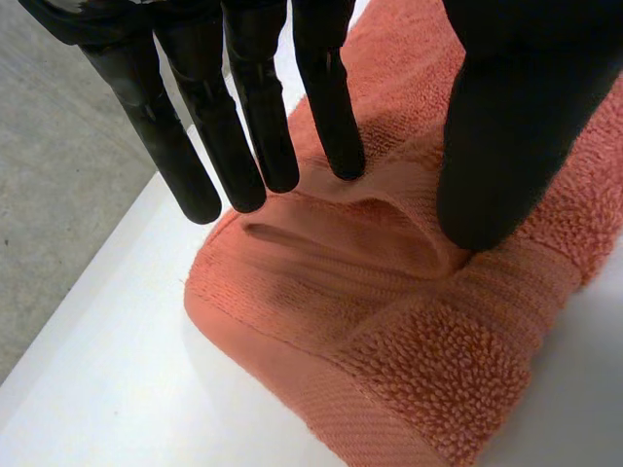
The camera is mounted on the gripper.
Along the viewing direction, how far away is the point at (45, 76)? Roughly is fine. 0.52 metres
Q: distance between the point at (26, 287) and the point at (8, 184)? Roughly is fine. 0.14 metres
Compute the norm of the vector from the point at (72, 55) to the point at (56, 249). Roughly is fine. 0.28 metres
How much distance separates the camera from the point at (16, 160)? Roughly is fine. 0.51 metres
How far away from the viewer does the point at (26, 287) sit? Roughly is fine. 0.52 metres
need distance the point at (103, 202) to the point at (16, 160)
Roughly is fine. 0.12 metres
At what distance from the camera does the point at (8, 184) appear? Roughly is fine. 0.50 metres
